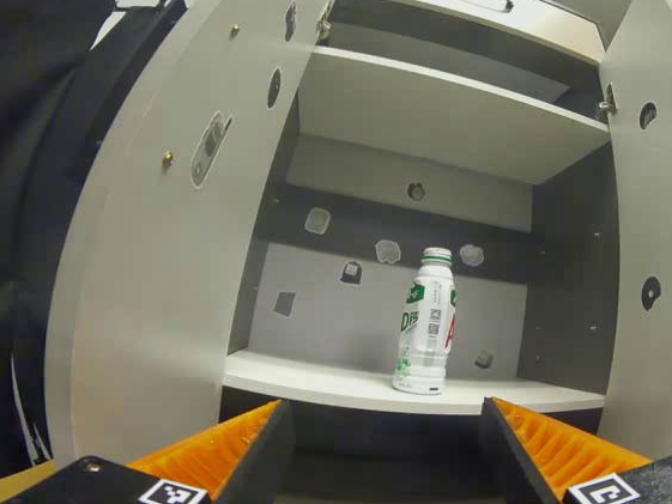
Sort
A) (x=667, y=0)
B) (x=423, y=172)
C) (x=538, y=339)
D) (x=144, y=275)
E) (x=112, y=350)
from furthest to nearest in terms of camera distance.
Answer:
(x=423, y=172) → (x=538, y=339) → (x=667, y=0) → (x=144, y=275) → (x=112, y=350)

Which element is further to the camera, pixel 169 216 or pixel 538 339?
pixel 538 339

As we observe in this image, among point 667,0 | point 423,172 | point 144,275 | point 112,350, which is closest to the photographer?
point 112,350

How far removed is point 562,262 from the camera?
555 millimetres

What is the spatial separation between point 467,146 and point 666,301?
0.425 m

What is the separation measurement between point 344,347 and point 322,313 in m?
0.076

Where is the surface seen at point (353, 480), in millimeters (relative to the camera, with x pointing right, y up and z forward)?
(13, -424, 521)

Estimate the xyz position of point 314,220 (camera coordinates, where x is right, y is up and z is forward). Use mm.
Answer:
(-38, 60, 657)

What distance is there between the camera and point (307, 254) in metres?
0.647

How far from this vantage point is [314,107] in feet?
1.878

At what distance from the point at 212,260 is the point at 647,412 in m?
0.476

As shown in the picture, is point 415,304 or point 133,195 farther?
point 415,304

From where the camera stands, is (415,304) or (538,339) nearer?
(415,304)

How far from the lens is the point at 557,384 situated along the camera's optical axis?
1.635ft

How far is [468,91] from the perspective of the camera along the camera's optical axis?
1.472 ft

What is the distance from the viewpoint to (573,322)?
49.7cm

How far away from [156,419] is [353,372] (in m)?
0.396

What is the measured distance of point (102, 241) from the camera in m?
0.127

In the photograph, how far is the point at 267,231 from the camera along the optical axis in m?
0.625

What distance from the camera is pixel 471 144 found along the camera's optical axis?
0.585m

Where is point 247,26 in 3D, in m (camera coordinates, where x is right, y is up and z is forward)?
(-0.061, 0.157, 0.197)

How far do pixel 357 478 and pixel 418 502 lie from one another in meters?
0.114

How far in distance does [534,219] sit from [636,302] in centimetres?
34.5
